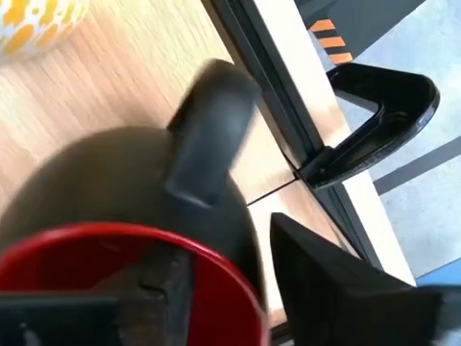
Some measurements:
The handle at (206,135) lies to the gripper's left.
